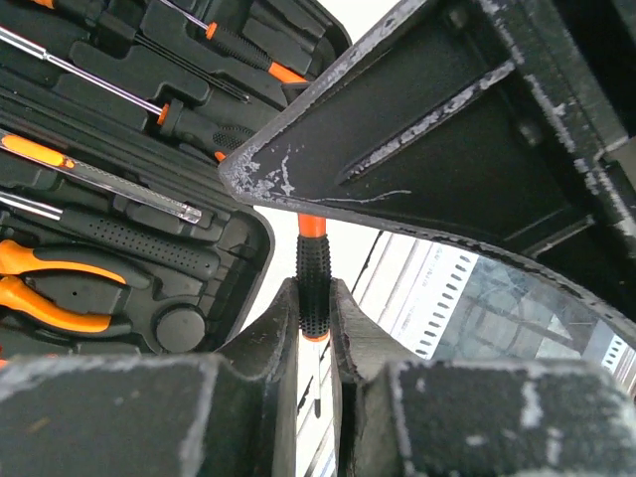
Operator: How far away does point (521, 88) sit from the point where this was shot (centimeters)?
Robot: About 7.9 centimeters from the camera.
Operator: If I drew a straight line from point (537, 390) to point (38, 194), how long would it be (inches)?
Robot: Just about 11.5 inches.
